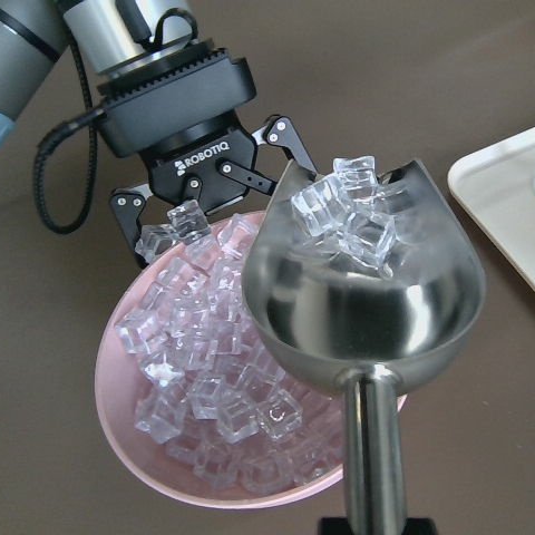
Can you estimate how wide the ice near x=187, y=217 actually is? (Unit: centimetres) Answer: The ice near x=187, y=217: about 2.2 centimetres.
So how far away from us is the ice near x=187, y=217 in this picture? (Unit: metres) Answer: Approximately 0.351 metres.
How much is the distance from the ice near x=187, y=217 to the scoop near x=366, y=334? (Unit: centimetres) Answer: About 21.7 centimetres apart.
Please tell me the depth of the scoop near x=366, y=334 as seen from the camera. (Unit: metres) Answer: Around 0.172 metres.
